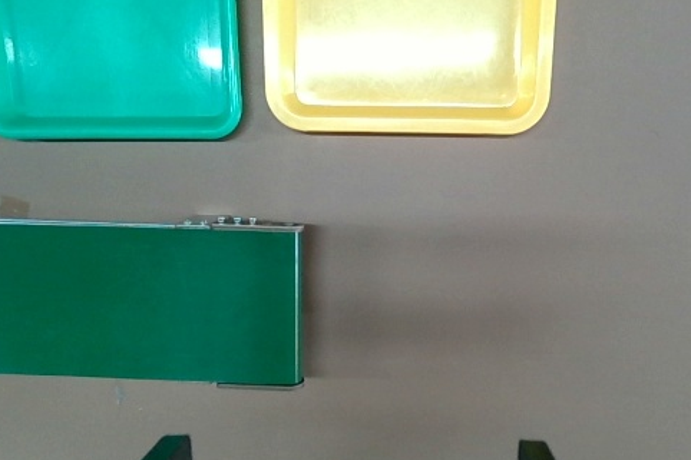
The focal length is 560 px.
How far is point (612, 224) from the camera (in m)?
0.565
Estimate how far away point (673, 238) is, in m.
0.568
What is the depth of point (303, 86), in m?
0.539
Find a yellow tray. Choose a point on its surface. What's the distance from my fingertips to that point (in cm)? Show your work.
Where the fingertips would meet: at (359, 453), depth ~ 16.4 cm
Yellow tray: at (410, 13), depth ~ 52.3 cm
Forward = object depth - fingertip depth = 52.3 - 16.4 = 35.9 cm
Right of the fingertips ~ 2.4 cm
Down from the fingertips ~ -28.5 cm
Total distance = sqrt(forward**2 + right**2 + down**2) = sqrt(35.9**2 + 2.4**2 + (-28.5)**2) = 45.9 cm
